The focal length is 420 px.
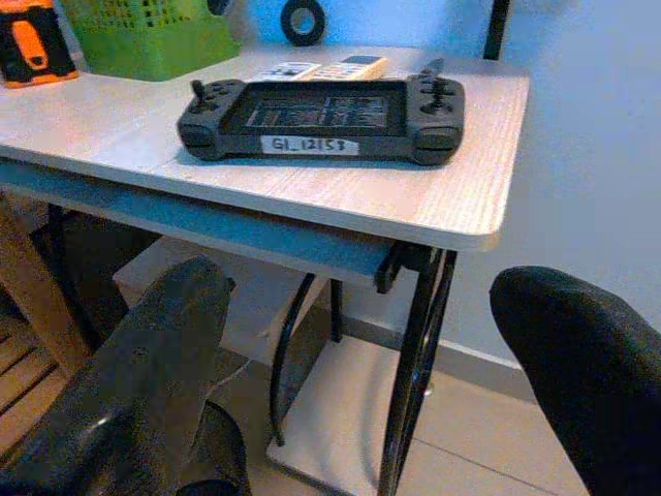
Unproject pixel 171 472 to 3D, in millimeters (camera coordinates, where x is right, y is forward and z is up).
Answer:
(-26, 67, -37)

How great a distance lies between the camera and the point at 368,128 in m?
0.287

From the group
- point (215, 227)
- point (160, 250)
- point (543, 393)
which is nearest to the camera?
point (543, 393)

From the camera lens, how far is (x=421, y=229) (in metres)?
0.244

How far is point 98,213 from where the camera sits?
402 mm

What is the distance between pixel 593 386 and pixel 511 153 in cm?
27.8

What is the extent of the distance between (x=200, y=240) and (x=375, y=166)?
161 millimetres

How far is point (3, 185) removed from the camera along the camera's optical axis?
0.455 metres

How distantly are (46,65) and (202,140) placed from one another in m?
0.372

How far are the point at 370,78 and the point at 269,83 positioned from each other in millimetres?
163

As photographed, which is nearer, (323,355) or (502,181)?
(502,181)

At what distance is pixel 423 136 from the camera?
0.275m

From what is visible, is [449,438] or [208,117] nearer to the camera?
[208,117]

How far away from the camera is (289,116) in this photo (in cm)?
30.7

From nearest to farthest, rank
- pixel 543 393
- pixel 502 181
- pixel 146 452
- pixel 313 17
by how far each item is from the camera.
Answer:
1. pixel 146 452
2. pixel 543 393
3. pixel 502 181
4. pixel 313 17

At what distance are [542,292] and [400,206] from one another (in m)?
0.180

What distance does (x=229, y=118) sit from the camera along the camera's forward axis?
308 millimetres

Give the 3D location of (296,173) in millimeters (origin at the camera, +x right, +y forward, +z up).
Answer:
(-24, 296, 50)

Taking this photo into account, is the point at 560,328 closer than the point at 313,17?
Yes

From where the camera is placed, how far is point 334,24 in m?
0.637

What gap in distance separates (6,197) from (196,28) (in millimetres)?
363

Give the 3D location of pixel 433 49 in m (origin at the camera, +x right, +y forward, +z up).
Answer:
(0.145, 0.592, 0.276)

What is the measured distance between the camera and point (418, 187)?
27.6 cm
